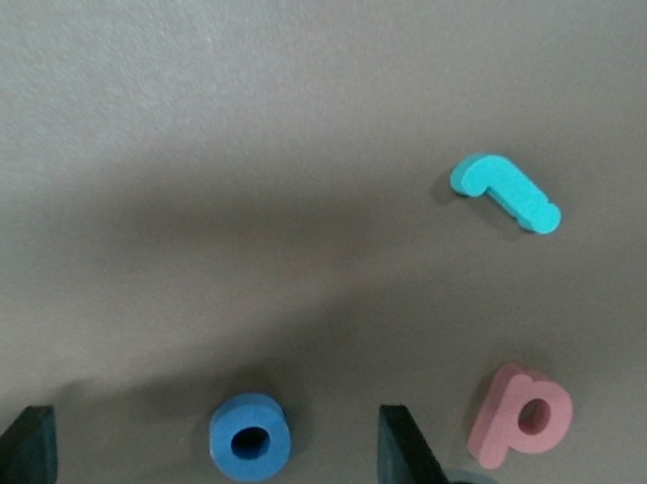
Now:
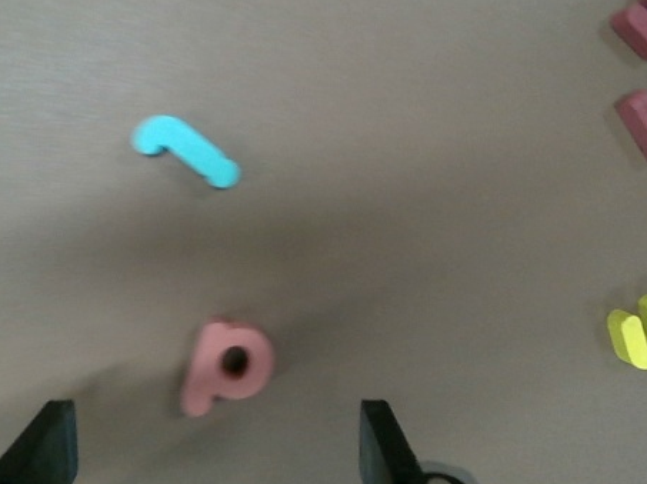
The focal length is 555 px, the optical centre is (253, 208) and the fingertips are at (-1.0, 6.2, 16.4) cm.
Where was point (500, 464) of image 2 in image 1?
out of view
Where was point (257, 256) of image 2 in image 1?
[561, 305]
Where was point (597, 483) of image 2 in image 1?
out of view
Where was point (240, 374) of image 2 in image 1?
[535, 429]
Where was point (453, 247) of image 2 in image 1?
out of view
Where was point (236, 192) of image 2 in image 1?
[551, 237]
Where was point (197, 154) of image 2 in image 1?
[519, 197]
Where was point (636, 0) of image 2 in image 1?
out of view
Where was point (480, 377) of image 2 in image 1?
out of view
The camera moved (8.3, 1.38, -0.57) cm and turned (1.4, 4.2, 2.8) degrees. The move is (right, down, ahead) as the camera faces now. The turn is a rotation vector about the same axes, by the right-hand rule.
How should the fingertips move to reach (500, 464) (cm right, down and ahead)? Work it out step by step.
Same point in image 1: out of view, so can't triangulate
Depth ≈ 20.6 cm
Right of the camera ≈ 9.3 cm
Down from the camera ≈ 9.6 cm
From the fingertips = (right, down, depth) − fingertips = (9.3, 9.6, 20.6) − (-1.0, 6.2, 16.4) = (10.3, 3.4, 4.2) cm
Would the fingertips close on that exact spot? no
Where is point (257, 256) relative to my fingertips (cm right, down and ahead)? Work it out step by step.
Same point in image 1: (561, 305)
Lens distortion: small
Corrected for the turn = (561, 305) rotated by (-1.4, -4.2, -2.8) degrees = (515, 301)
Shift in x = 515 − 257 = 258 px
Pixels from centre = 515 − 253 = 262 px
Depth = (focal length × move right − pixels from centre × move ahead) ÷ shift = (555 × 8.3 − 262 × (-0.57)) ÷ 258 = (4606.5 − (-149.34)) ÷ 258 = 4755.84 ÷ 258 = 18.4 cm
Right of the camera = (x − centre x) × depth ÷ focal length = (257 − 253) × 18.4 ÷ 555 = 0.1 cm
Down from the camera = (y − centre y) × depth ÷ focal length = (256 − 208) × 18.4 ÷ 555 = 1.6 cm
From the fingertips = (right, down, depth) − fingertips = (0.1, 1.6, 18.4) − (-1.0, 6.2, 16.4) = (1.1, -4.6, 2.0) cm
Would the fingertips close on that exact spot? no
